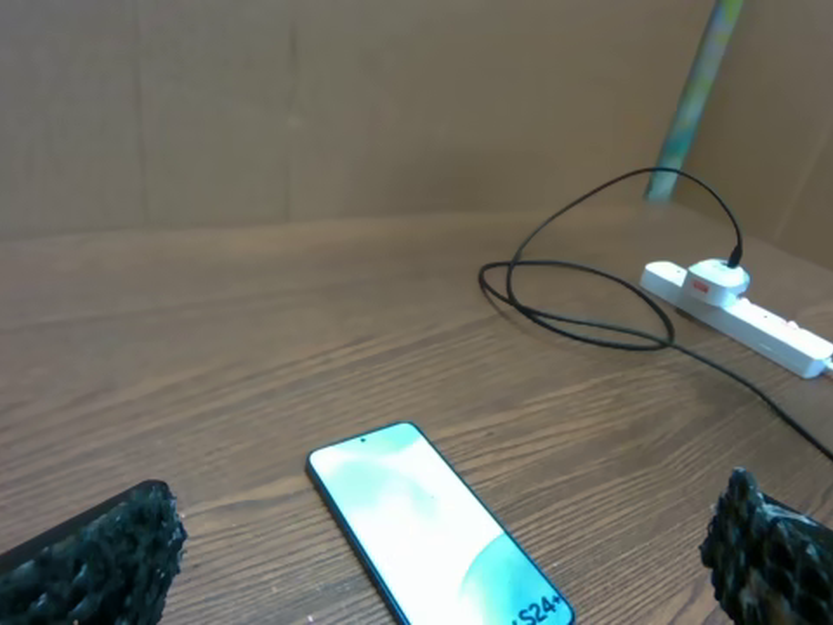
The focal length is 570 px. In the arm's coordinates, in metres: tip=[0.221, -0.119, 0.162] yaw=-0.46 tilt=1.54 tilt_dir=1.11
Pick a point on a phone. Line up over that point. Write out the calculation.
Phone: pixel (457, 575)
Going straight down, the gripper lands: below the image
Offset right in the image ≈ 0.034 m
Offset up in the image ≈ 0.116 m
Image right, in the arm's axes = (cos(yaw), sin(yaw)) = (cos(-0.46), sin(-0.46)) = (0.896, -0.444)
Image up, in the arm's axes = (-sin(yaw), cos(yaw)) = (0.444, 0.896)
Move = offset right * image right + offset up * image up = 0.034 * (0.896, -0.444) + 0.116 * (0.444, 0.896) = (0.082, 0.089) m
Goal = tip + move = (0.221, -0.119) + (0.082, 0.089) = (0.303, -0.030) m
Length of the move = sqrt(0.082^2 + 0.089^2) = 0.121 m
Already lined up (within 0.02 m)? 0.121 >= 0.02, so no
